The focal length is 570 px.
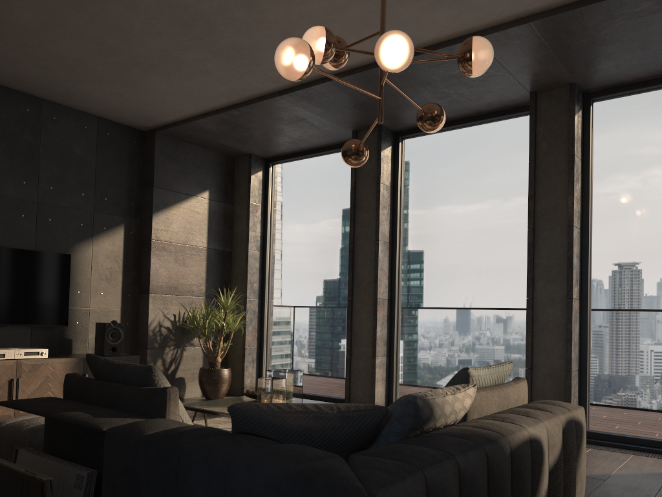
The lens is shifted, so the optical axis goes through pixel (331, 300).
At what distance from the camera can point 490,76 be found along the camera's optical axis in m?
4.69

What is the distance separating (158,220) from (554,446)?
517 centimetres

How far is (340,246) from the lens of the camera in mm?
6567

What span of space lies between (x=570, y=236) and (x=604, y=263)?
0.41 m

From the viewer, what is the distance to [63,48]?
4526mm

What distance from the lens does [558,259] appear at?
4818mm

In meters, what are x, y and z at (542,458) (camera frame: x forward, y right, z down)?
(2.23, 0.82, 0.61)

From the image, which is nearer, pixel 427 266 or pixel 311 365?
pixel 427 266

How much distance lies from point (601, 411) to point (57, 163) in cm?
558

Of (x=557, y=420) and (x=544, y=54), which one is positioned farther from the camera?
(x=544, y=54)

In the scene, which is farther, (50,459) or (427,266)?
(427,266)

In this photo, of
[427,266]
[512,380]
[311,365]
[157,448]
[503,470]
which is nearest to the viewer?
[157,448]

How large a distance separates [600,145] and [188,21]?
11.5 ft

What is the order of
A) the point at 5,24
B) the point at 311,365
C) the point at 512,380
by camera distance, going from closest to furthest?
the point at 512,380 < the point at 5,24 < the point at 311,365

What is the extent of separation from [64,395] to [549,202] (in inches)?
159

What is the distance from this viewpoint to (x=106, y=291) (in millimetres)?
6120

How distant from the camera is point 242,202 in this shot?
23.7ft

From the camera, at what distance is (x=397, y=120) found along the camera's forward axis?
18.9ft

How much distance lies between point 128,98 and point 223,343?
3.05 meters

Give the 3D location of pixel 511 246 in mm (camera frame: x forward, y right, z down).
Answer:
(5350, 1687, -512)

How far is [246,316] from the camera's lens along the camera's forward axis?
703cm

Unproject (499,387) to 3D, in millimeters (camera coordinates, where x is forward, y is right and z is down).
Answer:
(2682, 791, 409)

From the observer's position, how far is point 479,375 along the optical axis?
260 cm
